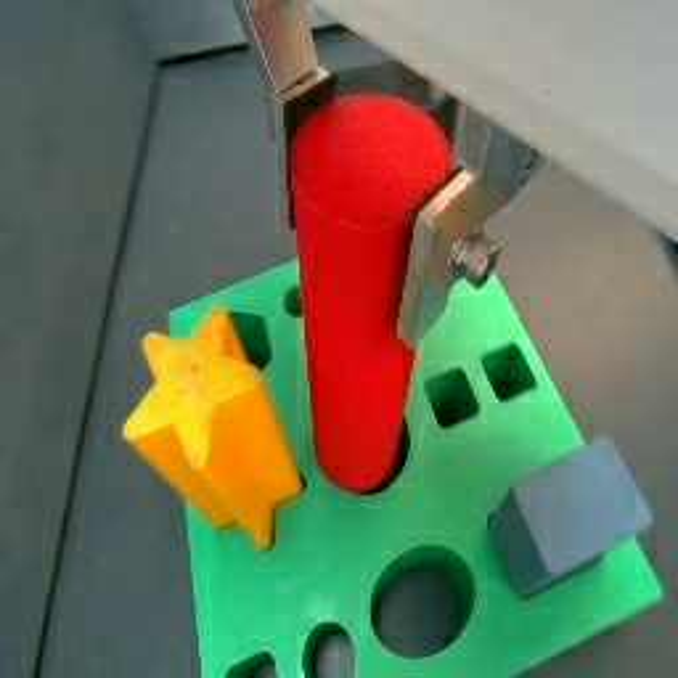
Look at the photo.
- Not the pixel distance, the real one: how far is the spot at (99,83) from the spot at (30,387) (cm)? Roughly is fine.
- Around 28 cm, point to point.
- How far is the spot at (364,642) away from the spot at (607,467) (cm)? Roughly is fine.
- approx 13 cm
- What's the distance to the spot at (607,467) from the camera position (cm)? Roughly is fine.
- The spot at (607,467) sits about 18 cm away.
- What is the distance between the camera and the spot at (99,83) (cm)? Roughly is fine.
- About 45 cm from the camera.
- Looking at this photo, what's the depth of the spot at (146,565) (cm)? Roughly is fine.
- The depth is 28 cm.
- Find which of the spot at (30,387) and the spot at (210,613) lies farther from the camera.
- Looks like the spot at (30,387).
